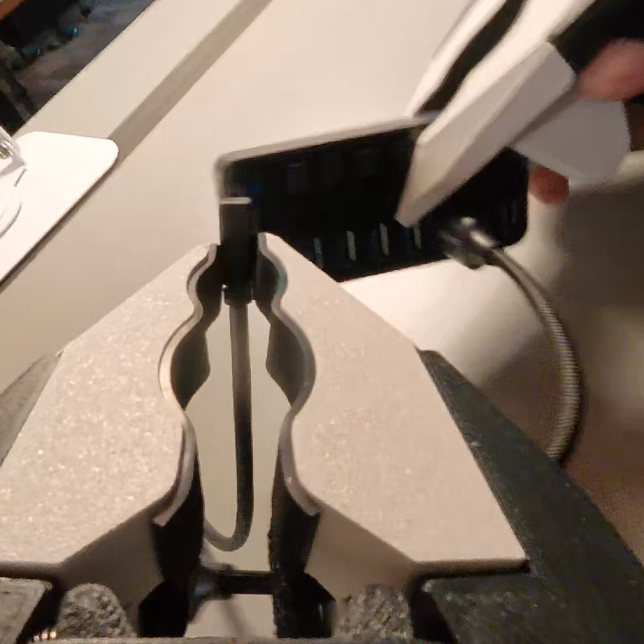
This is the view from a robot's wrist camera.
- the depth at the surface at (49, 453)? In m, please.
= 0.07
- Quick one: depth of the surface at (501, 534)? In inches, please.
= 3
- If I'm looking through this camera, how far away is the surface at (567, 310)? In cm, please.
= 24
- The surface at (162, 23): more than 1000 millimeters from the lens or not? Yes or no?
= No
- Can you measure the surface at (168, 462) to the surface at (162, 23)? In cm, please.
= 61
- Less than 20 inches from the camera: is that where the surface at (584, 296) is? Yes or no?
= Yes
